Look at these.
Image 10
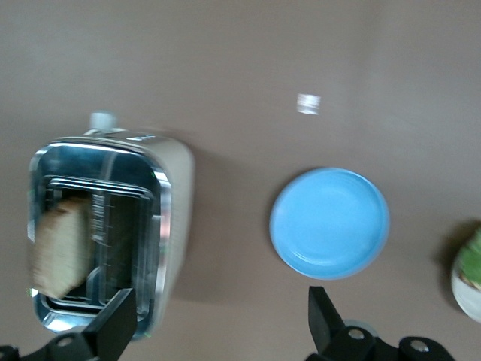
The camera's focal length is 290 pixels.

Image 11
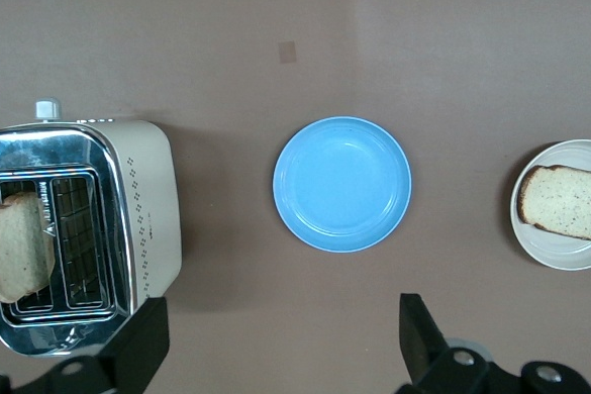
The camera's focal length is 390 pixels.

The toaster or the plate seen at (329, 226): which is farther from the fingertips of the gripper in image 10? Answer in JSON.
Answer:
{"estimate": "plate"}
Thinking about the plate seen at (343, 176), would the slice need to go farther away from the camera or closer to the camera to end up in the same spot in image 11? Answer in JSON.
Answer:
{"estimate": "farther"}
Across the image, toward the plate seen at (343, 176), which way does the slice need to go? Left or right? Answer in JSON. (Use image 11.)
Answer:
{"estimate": "right"}
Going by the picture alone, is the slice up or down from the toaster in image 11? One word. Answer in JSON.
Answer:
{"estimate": "down"}
